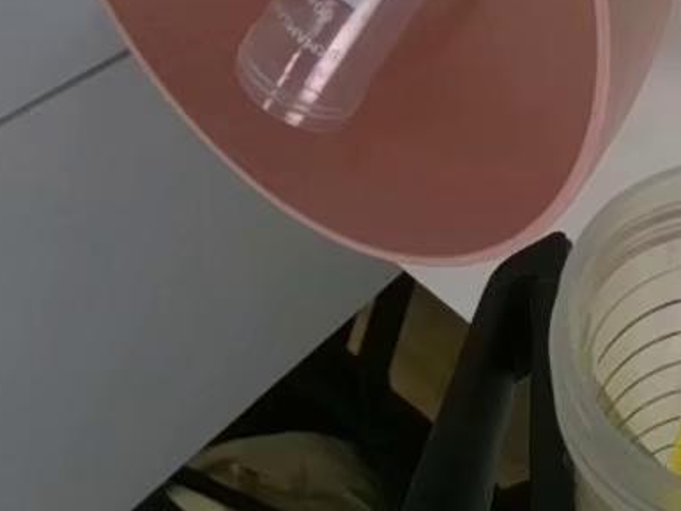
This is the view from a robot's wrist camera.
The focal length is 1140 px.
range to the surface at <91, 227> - 52.7cm
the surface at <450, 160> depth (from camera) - 27.8cm
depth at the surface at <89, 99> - 47.0cm
